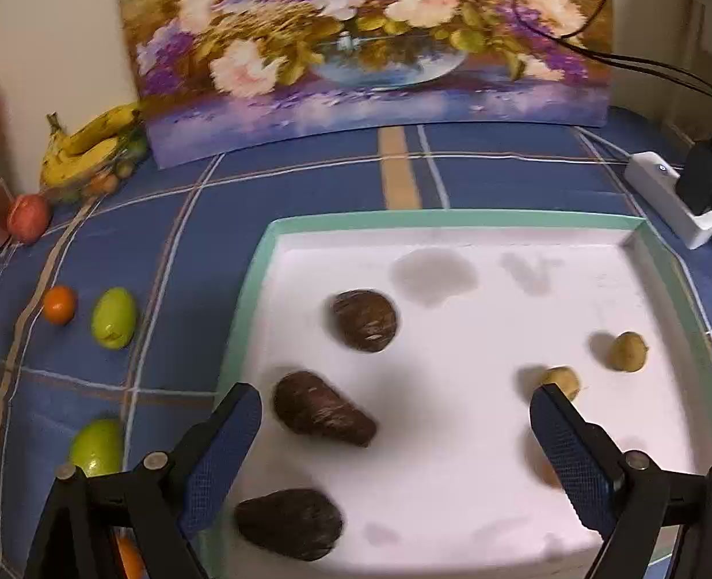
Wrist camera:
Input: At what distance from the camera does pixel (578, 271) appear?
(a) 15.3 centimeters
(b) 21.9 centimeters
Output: (b)
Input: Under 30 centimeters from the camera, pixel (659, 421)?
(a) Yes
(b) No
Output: (a)
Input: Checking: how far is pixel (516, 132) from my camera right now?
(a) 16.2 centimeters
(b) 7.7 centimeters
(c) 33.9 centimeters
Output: (c)
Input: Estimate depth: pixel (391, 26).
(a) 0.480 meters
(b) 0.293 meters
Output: (b)
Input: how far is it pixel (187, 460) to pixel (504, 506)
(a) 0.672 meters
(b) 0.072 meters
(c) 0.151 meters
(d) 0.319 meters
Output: (c)
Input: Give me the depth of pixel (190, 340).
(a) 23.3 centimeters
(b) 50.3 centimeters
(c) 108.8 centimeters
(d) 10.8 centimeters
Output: (a)
